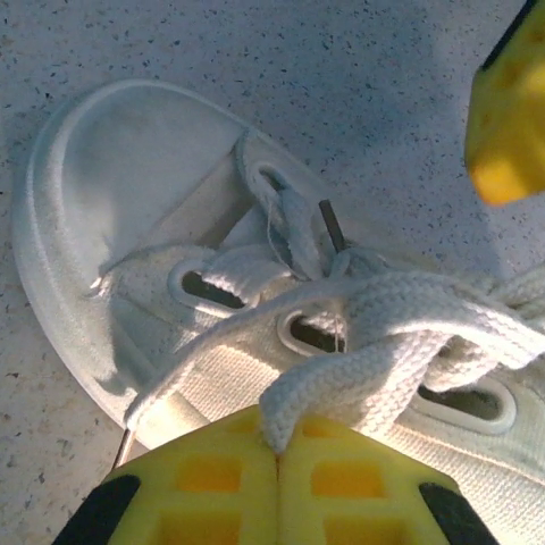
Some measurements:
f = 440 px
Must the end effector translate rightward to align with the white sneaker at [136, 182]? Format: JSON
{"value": false}

